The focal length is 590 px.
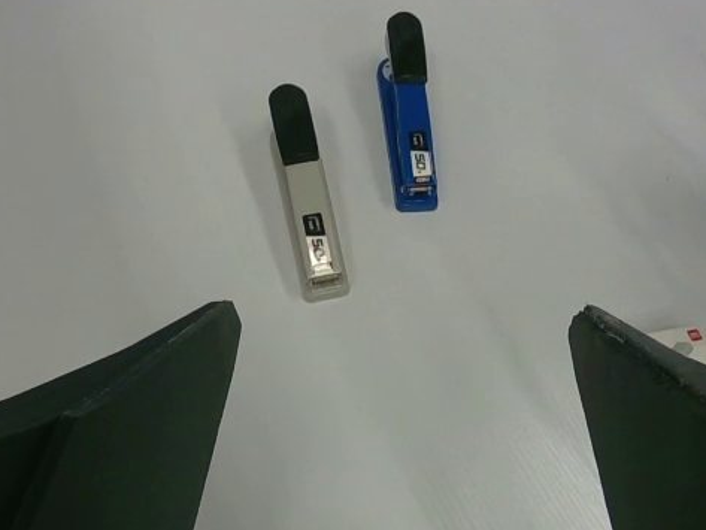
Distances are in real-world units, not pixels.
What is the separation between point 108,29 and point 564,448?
0.498m

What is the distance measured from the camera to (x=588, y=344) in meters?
0.132

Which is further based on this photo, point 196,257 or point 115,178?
point 115,178

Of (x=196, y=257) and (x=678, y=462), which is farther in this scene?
(x=196, y=257)

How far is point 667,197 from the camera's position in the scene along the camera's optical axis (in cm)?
44.8

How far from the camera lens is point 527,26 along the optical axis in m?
0.527

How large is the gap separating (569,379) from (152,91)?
1.289 feet

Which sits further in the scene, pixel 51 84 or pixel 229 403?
pixel 51 84

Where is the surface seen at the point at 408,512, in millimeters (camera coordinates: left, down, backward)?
(-33, 148, -351)

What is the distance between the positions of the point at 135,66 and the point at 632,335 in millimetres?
487

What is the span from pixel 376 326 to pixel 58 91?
0.324 metres

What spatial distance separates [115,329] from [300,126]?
0.183 meters

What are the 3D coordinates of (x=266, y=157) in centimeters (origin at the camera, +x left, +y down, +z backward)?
(6.7, -8.4, -45.9)

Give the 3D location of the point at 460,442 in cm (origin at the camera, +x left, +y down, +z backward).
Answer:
(-6.8, 11.2, -36.8)

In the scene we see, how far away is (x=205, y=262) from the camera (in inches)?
16.54

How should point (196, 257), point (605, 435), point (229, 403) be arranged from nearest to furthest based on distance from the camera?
point (605, 435)
point (229, 403)
point (196, 257)

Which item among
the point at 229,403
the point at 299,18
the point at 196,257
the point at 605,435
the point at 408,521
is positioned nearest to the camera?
the point at 605,435

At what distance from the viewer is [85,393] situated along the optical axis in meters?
0.092

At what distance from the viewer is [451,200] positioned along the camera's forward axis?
0.444m

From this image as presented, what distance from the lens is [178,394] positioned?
0.116 metres

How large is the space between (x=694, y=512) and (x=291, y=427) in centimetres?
30.9

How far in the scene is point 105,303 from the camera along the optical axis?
0.406 meters

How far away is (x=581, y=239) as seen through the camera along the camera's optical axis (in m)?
0.431
